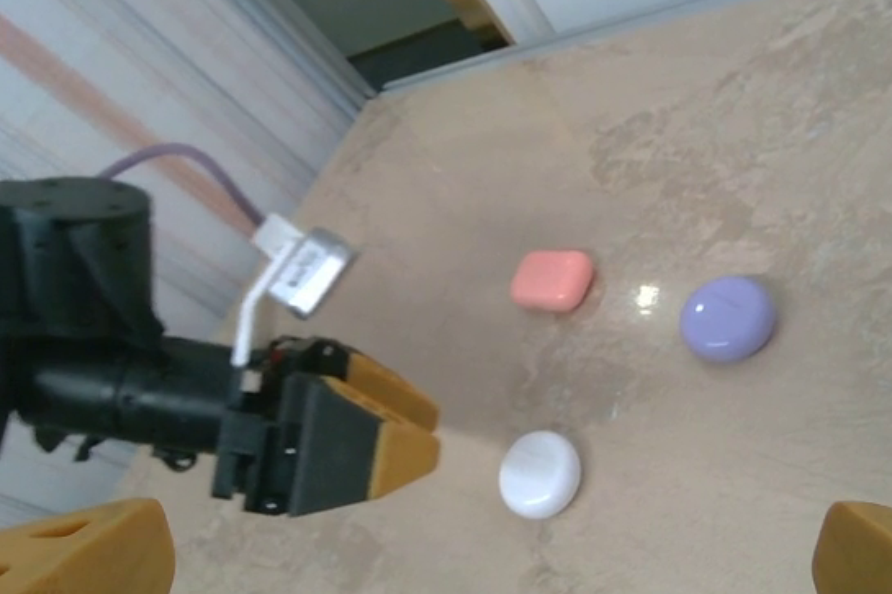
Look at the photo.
Still short of the pink case near 552,280 after the jaws advance 20 centimeters straight ahead? Return a boolean.
true
Which way, and how far, should the hand shift sideways to be centered on the pink case near 552,280, in centimeters?
right 4 centimeters
Should the TCP slide left or right to align with the purple case near 729,318?
right
